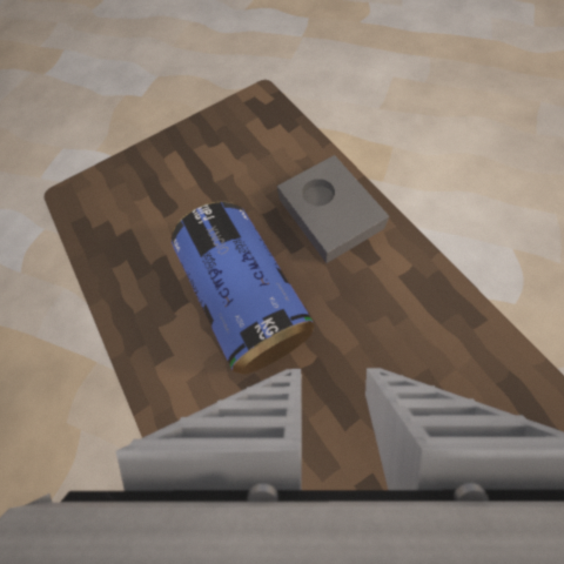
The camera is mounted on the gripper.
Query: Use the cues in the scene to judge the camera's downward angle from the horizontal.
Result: around 68 deg
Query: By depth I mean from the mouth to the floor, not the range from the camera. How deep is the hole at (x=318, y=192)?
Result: around 1.0 cm
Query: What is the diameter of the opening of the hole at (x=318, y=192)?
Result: around 3.1 cm
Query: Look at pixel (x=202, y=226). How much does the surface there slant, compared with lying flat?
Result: around 4 deg
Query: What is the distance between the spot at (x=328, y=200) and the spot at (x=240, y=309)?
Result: around 14.8 cm
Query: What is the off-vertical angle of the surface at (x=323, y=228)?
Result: around 90 deg
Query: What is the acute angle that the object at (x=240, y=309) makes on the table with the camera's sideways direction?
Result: around 61 deg
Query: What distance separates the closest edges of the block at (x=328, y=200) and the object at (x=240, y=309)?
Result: around 4.2 cm
